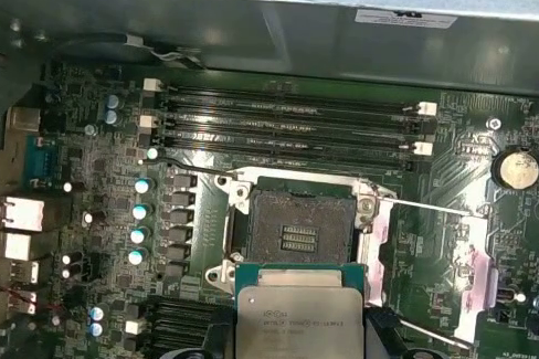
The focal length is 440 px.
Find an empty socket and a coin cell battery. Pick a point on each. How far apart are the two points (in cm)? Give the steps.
Empty socket: at (297, 228), depth ≈ 24.8 cm
Coin cell battery: at (520, 170), depth ≈ 23.2 cm
Difference in the image plane ≈ 12.3 cm
Depth difference = 24.8 − 23.2 = 1.6 cm
Distance = √(difference in the image plane² + depth difference²) = √(12.3² + 1.6²) = 12.4 cm
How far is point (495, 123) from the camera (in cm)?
23.8
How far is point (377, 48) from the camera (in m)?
0.177
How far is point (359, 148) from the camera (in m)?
0.245
